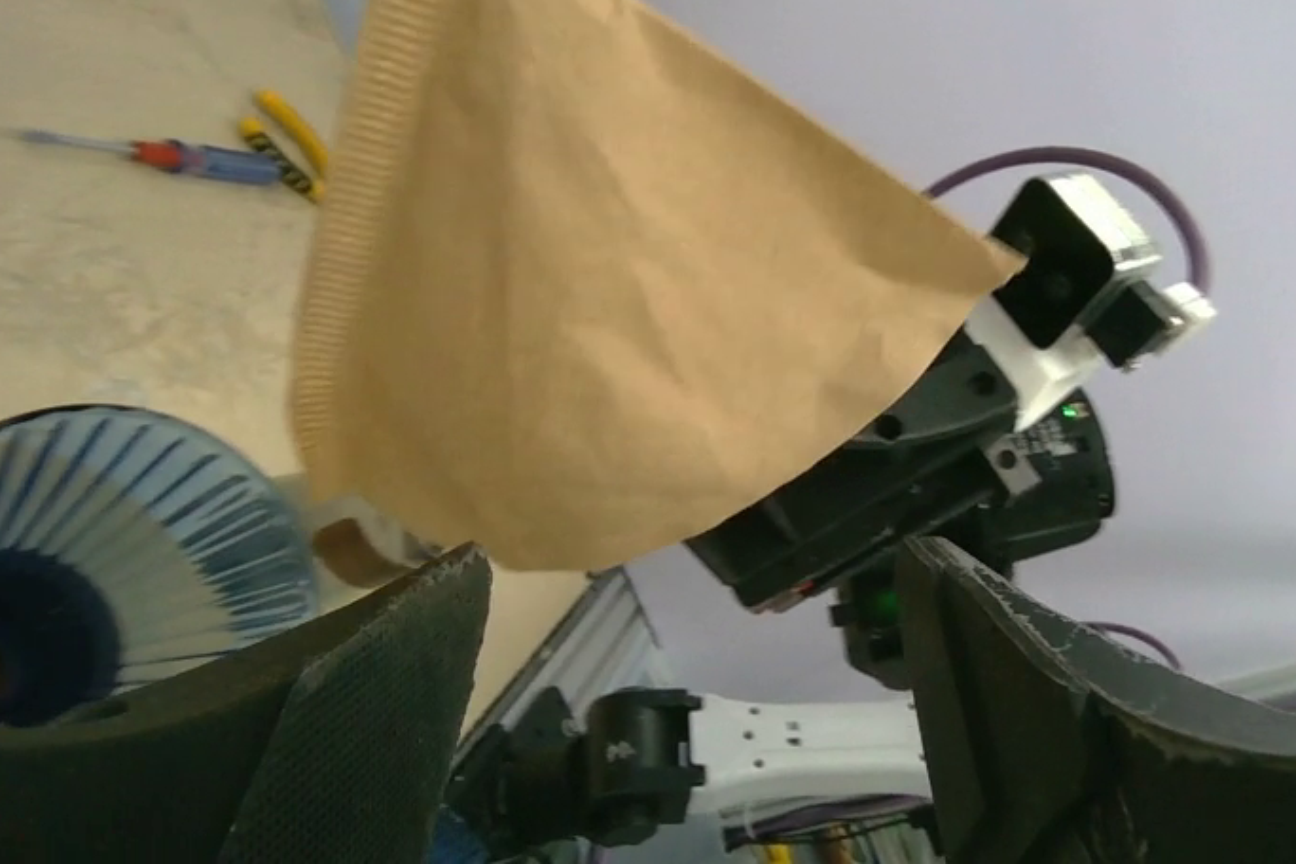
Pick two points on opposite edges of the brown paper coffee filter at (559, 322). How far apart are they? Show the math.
Physical size: about 10.1 cm
Endpoints: (418, 533), (731, 67)
Size in pixels = sqrt((731 - 418)^2 + (533 - 67)^2) = 561 px
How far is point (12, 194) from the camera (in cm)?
39.8
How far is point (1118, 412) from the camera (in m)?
0.715
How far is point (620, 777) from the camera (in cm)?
49.8
